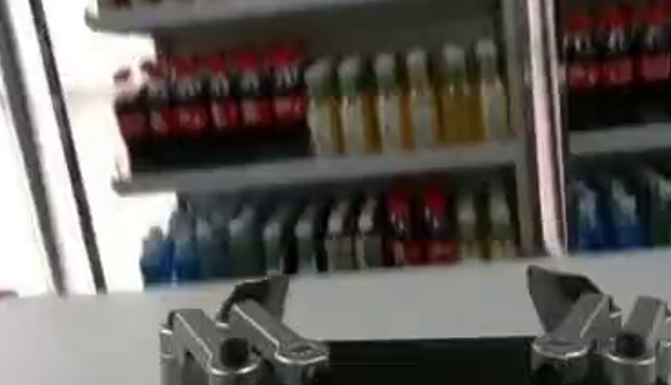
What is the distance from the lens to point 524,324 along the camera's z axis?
13.68 inches

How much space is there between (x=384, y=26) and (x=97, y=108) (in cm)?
118.3

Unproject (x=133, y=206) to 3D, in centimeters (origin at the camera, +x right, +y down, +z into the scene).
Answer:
(-67.3, 4.3, 211.2)

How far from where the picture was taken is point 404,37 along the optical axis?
1.213m

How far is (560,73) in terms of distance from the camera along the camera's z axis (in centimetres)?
104.7

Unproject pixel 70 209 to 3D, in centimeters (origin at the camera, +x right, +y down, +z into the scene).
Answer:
(-90.3, 5.6, 216.8)

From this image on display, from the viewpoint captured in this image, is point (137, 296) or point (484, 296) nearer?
point (484, 296)

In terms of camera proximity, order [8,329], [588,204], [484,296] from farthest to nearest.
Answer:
[588,204], [8,329], [484,296]

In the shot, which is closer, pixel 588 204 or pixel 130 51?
pixel 588 204

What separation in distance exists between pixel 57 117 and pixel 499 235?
0.938 meters

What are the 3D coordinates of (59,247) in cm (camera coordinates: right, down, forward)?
(-95.3, 18.9, 220.8)

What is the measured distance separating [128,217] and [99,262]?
2.530 ft

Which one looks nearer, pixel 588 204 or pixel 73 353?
pixel 73 353

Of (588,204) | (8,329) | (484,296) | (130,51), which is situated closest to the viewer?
(484,296)

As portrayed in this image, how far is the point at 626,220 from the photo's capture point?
115.8 centimetres

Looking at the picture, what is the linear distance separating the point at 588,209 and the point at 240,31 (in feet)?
2.656

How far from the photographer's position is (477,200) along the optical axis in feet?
4.129

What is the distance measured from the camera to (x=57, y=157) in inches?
83.21

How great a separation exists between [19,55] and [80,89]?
0.225 meters

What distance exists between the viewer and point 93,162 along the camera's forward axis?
82.29 inches

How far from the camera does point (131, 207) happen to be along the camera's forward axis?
2.116m

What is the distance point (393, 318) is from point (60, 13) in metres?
1.922

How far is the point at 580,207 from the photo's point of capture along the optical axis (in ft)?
3.858
